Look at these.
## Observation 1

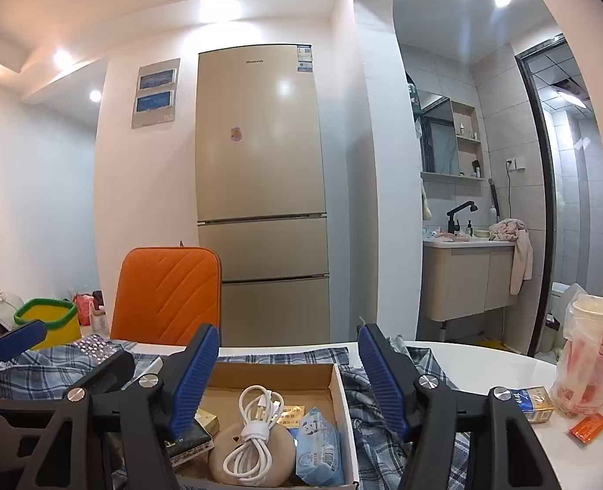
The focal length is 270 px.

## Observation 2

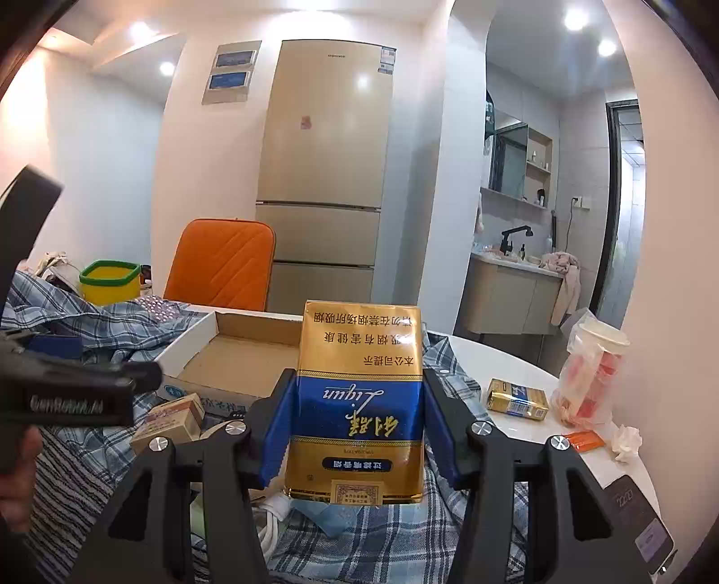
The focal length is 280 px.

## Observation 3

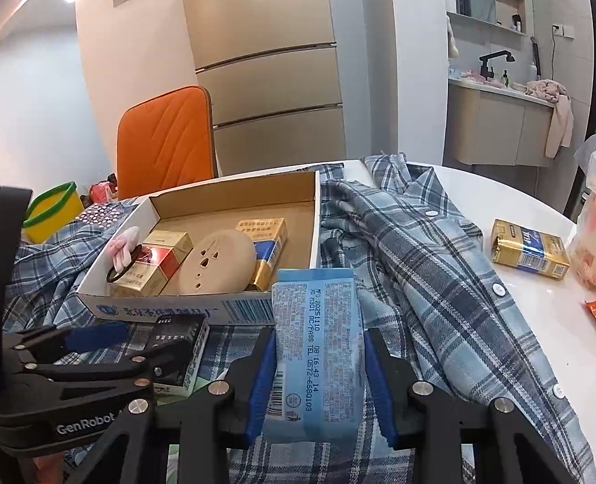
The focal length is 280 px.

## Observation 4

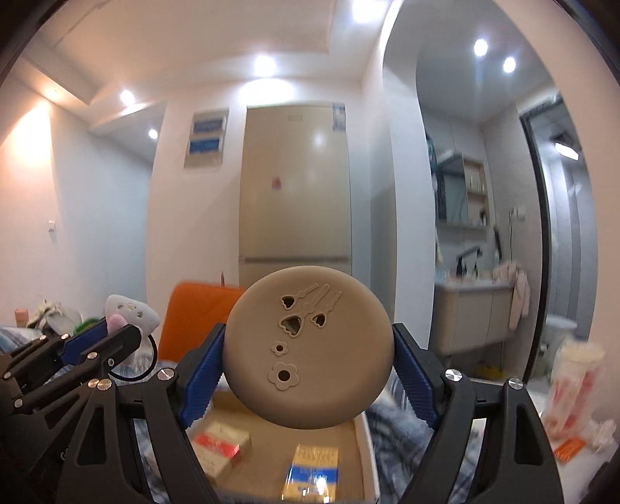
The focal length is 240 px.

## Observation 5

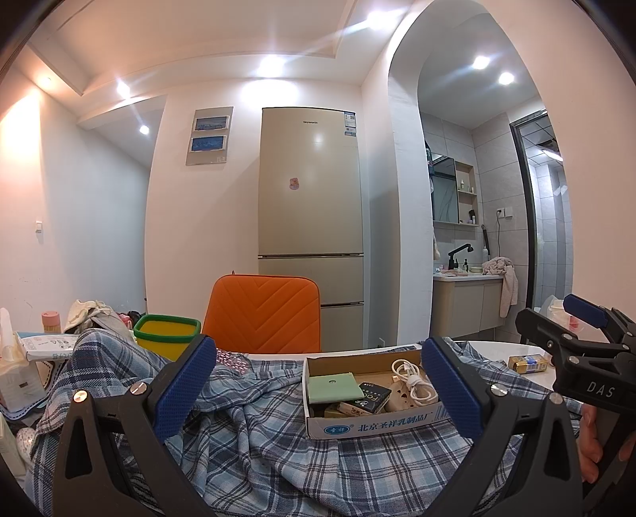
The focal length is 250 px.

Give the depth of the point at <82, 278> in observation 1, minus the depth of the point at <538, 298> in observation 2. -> 1.0 meters
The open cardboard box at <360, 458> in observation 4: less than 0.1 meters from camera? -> No
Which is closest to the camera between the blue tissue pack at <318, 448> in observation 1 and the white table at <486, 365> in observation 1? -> The blue tissue pack
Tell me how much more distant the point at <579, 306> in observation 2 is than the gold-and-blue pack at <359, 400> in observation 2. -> 1.3 meters
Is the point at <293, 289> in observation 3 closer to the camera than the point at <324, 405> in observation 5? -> Yes
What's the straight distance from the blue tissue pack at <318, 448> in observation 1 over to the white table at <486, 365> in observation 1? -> 0.3 meters
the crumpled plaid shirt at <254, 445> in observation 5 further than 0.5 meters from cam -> No
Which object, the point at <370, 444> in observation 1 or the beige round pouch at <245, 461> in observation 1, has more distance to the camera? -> The point at <370, 444> in observation 1
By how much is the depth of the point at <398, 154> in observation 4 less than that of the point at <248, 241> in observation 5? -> 0.5 meters
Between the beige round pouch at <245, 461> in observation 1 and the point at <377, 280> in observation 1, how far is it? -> 1.1 meters
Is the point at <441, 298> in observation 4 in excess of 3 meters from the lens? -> No
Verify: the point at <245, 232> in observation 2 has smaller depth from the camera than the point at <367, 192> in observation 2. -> Yes
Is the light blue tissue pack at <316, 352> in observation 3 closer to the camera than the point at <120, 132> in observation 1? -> Yes
